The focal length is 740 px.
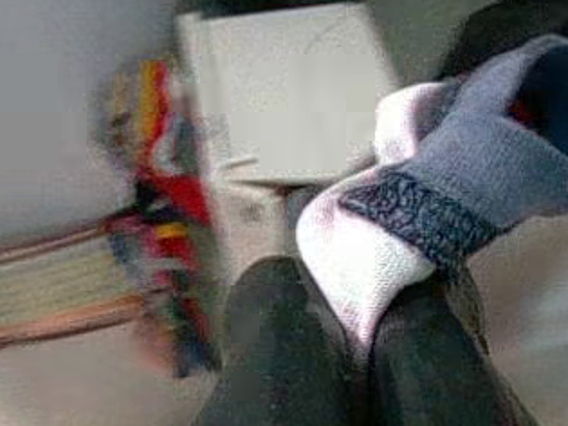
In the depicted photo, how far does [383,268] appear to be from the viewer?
0.074 m

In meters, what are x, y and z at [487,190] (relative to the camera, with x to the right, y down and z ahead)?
(0.021, -0.002, 0.075)

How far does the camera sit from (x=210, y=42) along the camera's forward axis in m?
1.017

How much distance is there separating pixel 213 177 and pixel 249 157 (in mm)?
52

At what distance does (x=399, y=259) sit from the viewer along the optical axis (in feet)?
0.243

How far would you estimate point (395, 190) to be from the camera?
76 mm

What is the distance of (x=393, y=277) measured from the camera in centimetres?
7.4

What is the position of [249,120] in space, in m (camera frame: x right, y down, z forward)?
(-0.044, -0.117, 0.945)

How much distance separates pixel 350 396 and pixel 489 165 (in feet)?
0.092

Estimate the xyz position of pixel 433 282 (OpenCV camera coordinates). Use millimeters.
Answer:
(16, 7, 76)

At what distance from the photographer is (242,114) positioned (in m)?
0.950

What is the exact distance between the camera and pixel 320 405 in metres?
0.063

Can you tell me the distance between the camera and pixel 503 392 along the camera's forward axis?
6.4 centimetres

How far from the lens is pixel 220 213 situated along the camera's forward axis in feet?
3.070
